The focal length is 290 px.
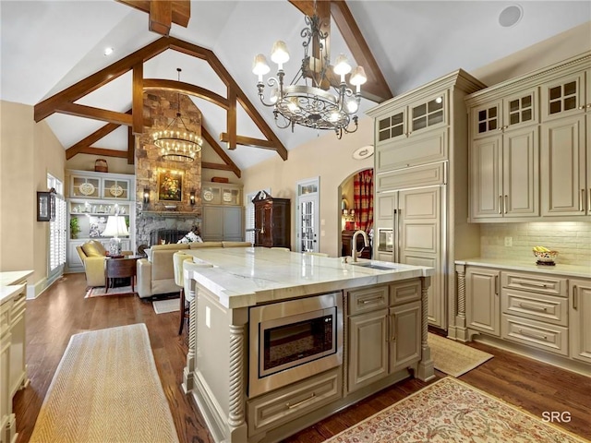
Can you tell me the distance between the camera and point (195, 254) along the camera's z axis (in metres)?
3.46

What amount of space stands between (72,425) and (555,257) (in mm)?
4404

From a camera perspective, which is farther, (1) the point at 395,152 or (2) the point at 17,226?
(2) the point at 17,226

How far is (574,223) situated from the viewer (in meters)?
2.99

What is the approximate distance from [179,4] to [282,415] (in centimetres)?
450

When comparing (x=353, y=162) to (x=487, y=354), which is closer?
(x=487, y=354)

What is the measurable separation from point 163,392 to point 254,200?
6.68 m

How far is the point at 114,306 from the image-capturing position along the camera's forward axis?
15.1ft

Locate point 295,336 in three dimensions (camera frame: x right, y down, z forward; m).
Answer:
(0.00, 0.72, 1.80)

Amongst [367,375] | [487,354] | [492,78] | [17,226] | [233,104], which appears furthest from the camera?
[233,104]

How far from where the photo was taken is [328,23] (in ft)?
13.6

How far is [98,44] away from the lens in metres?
4.50

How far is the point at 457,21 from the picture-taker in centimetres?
362

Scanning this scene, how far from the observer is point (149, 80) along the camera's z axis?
271 inches

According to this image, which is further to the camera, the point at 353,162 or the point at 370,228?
the point at 370,228

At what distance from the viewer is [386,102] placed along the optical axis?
158 inches

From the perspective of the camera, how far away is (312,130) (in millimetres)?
6977

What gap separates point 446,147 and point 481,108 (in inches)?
24.4

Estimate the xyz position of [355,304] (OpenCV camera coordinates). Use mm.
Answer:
(429, 586, 2029)

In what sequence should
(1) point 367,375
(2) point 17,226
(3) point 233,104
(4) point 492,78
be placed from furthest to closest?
(3) point 233,104
(2) point 17,226
(4) point 492,78
(1) point 367,375

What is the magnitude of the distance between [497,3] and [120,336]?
582cm

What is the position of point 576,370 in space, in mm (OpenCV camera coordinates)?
(2539, 1347, 2586)

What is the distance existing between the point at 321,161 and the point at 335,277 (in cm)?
522
